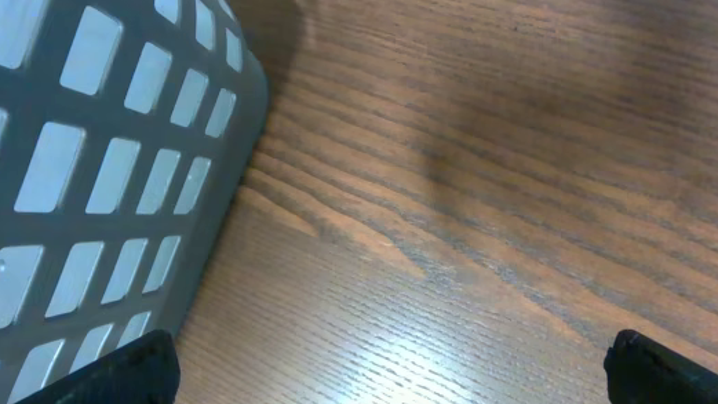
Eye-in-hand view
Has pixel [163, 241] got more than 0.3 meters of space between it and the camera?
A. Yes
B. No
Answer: B. No
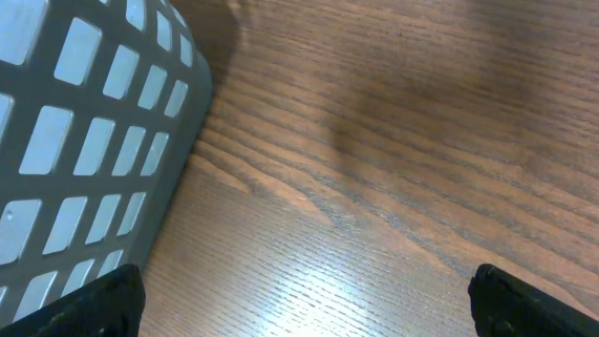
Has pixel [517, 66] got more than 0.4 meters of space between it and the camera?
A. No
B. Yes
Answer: A. No
